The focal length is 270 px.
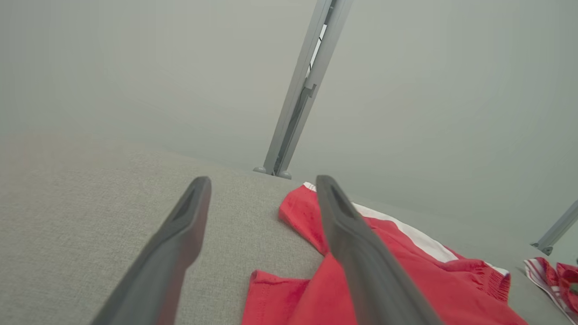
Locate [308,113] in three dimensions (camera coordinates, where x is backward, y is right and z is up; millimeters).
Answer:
(-720, 52, 131)

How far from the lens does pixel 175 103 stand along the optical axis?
2.137ft

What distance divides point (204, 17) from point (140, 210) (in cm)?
47.1

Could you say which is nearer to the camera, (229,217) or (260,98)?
(229,217)

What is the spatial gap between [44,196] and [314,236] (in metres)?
0.299

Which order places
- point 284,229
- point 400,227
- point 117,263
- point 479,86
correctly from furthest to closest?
point 479,86
point 400,227
point 284,229
point 117,263

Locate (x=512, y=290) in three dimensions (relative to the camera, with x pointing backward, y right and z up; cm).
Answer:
(-39.0, 30.7, -17.6)

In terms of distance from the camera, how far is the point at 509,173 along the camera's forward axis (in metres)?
0.857

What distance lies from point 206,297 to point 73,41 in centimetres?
66.3

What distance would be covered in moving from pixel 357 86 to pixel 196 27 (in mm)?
420

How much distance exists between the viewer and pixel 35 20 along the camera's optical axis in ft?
1.664

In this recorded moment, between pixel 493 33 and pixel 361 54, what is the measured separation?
33.2 cm

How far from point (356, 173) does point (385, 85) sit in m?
0.262

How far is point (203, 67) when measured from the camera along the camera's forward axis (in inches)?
24.28

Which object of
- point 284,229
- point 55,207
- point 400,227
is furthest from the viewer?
point 400,227

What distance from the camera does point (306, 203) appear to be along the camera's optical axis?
38.0 centimetres

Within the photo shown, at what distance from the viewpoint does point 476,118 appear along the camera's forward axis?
30.22 inches

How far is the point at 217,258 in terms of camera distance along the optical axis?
0.855 feet

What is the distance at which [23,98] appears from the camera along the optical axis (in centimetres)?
59.9

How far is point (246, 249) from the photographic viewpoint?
0.282 meters

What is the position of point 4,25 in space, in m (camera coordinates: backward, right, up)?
(-0.500, -0.634, 0.305)

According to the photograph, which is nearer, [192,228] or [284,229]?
[192,228]
